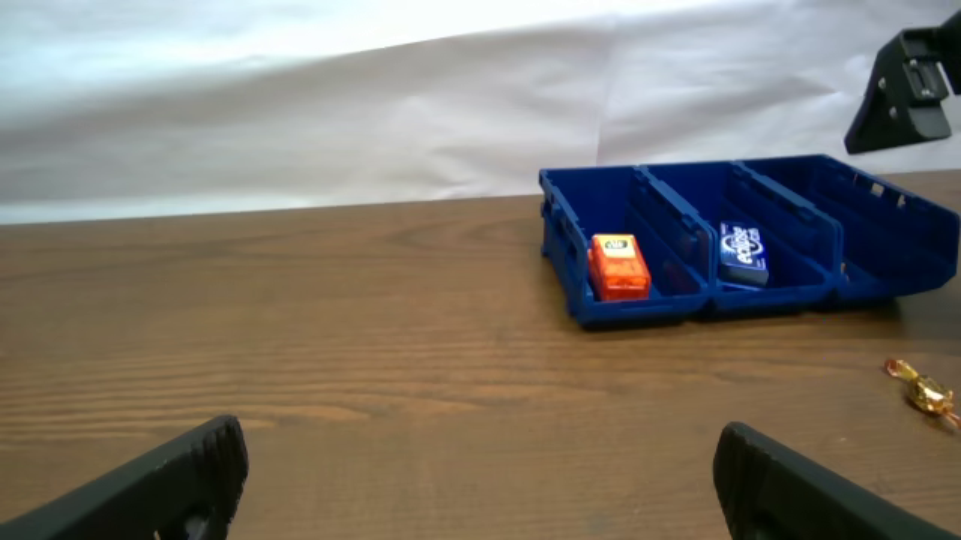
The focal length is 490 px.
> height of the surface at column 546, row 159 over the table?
Around 4.9 centimetres.
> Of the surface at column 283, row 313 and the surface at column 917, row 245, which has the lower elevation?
The surface at column 283, row 313.
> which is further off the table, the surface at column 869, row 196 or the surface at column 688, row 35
The surface at column 688, row 35.
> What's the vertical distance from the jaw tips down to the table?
Around 17.0 centimetres.
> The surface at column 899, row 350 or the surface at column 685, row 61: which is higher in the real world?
The surface at column 685, row 61.
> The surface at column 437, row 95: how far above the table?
Around 13.0 centimetres.
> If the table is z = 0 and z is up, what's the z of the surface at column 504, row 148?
Around 6.5 centimetres.
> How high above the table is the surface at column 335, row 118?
Around 11.1 centimetres.
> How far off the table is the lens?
Around 25.1 centimetres.
